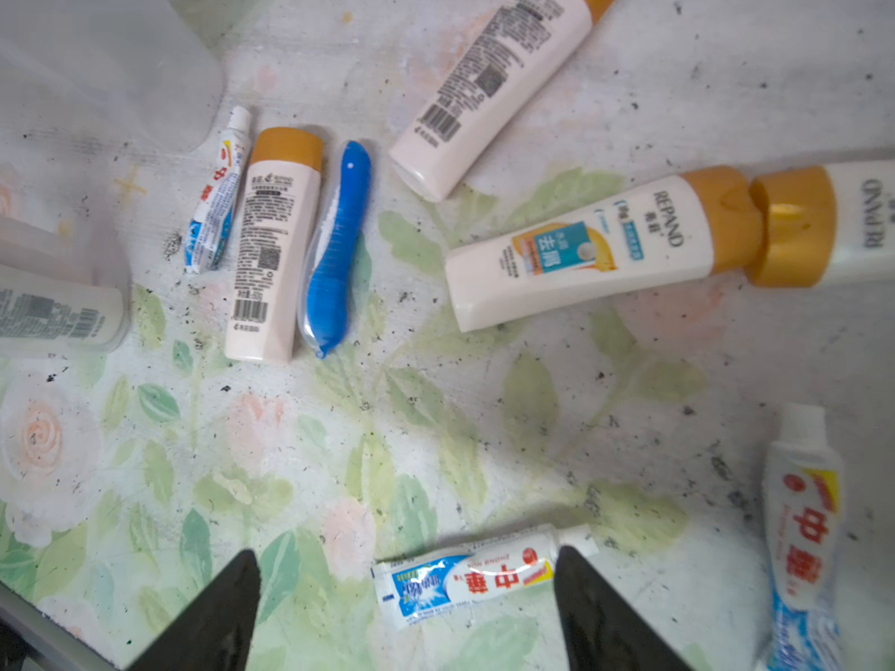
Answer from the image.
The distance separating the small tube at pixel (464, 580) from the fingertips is 4 inches.
